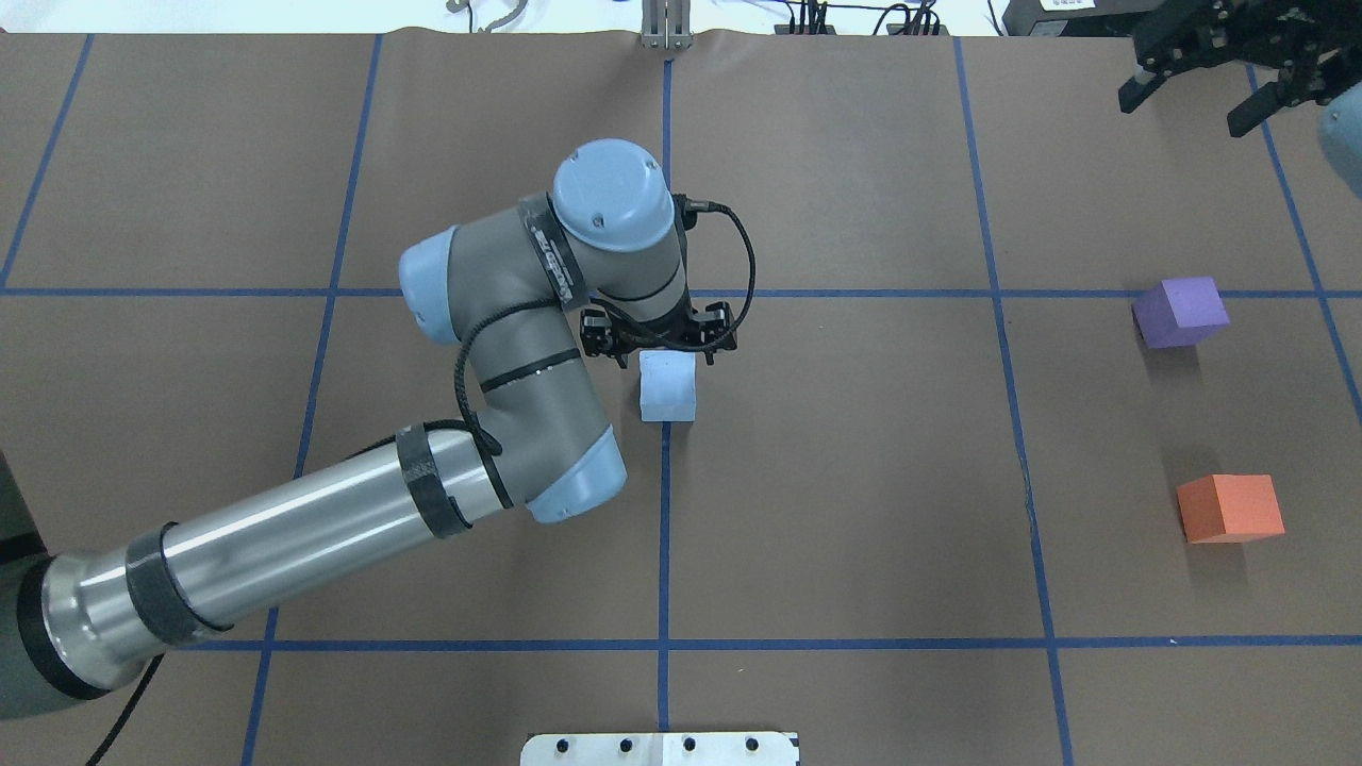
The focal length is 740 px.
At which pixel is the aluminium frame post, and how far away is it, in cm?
(665, 23), 99.2 cm
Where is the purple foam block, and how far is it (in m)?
(1172, 312), 0.837 m
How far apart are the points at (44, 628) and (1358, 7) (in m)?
0.82
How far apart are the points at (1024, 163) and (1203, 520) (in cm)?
48.5
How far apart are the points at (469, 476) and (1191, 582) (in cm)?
75.6
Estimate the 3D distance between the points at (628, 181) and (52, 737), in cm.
77.1
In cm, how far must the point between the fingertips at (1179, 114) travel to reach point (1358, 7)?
13.8
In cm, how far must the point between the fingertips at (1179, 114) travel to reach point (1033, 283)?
37.0
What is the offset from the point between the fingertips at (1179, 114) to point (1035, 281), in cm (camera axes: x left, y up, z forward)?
-6.3, -7.5, 35.8
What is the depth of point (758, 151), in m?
0.97
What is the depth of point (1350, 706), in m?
0.74
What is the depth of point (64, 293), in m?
0.89
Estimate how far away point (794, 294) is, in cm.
89.9
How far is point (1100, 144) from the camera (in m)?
0.98
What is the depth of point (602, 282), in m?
0.54
